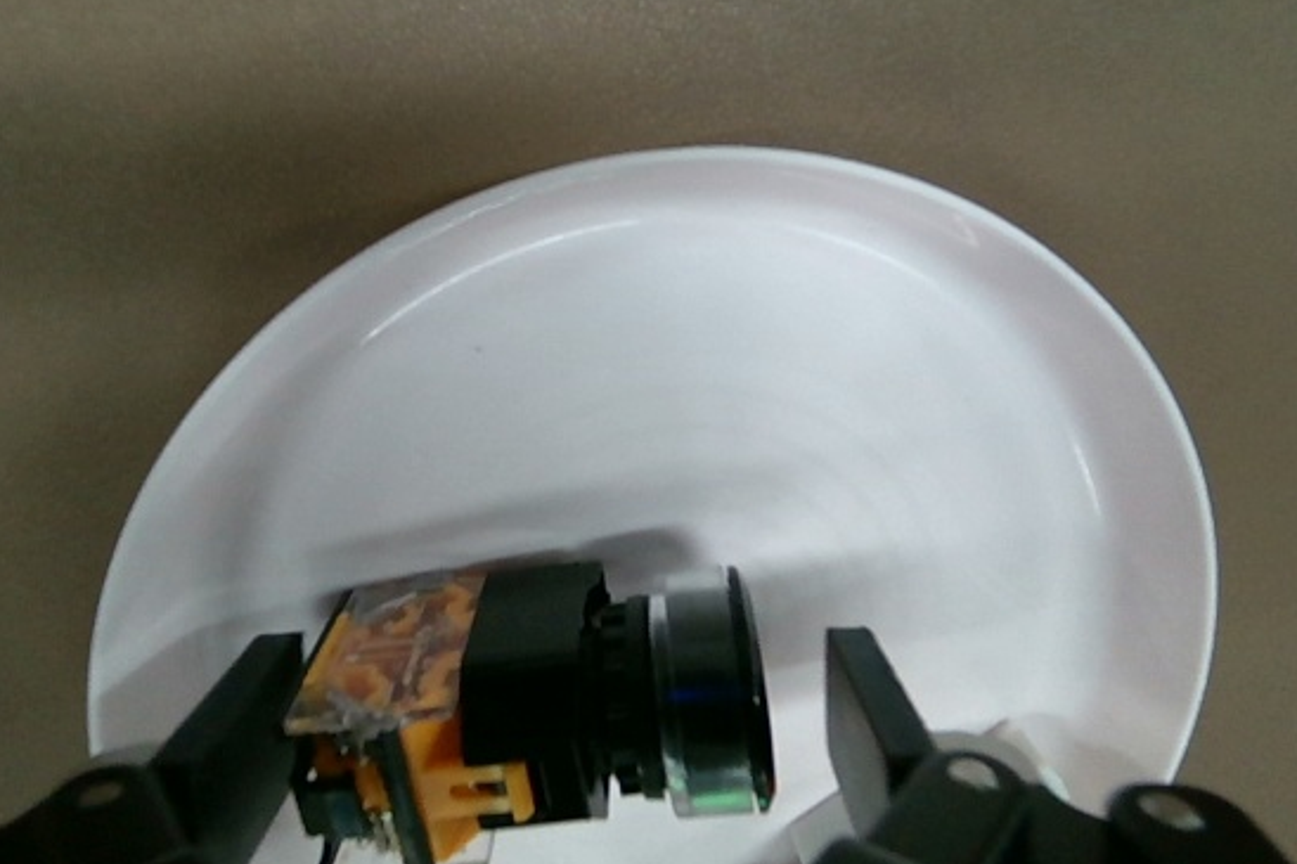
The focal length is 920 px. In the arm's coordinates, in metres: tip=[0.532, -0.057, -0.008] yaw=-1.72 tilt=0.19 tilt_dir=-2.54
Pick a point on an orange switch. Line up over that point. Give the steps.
Orange switch: pixel (538, 704)
Spot straight below the gripper: (564, 649)
Error right in the picture ≈ -0.006 m
Error up in the picture ≈ 0.017 m (measured in the arm's xy plane; from this camera angle, the point appears below the landing spot)
Picture right, in the arm's axes = (cos(yaw), sin(yaw)) = (cos(-1.72), sin(-1.72)) = (-0.149, -0.989)
Picture up, in the arm's axes = (-sin(yaw), cos(yaw)) = (0.989, -0.149)
Move = error right × picture right + error up × picture up = -0.006 × (-0.149, -0.989) + 0.017 × (0.989, -0.149) = (0.018, 0.003) m
New position = tip + move = (0.532, -0.057) + (0.018, 0.003) = (0.550, -0.054) m
Length of the move = √(0.018² + 0.003²) = 0.018 m
Lined up to begin with (within 0.02 m)? 0.018 < 0.02, so yes
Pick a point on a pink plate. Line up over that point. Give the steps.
Pink plate: pixel (692, 360)
Spot straight below the gripper: (564, 649)
Error right in the picture ≈ 0.022 m
Error up in the picture ≈ 0.055 m
Picture right, in the arm's axes = (cos(yaw), sin(yaw)) = (cos(-1.72), sin(-1.72)) = (-0.149, -0.989)
Picture up, in the arm's axes = (-sin(yaw), cos(yaw)) = (0.989, -0.149)
Move = error right × picture right + error up × picture up = 0.022 × (-0.149, -0.989) + 0.055 × (0.989, -0.149) = (0.051, -0.030) m
New position = tip + move = (0.532, -0.057) + (0.051, -0.030) = (0.583, -0.087) m
Length of the move = √(0.051² + (-0.030)²) = 0.059 m
Lined up to begin with (within 0.02 m)? 0.059 ≥ 0.02, so no
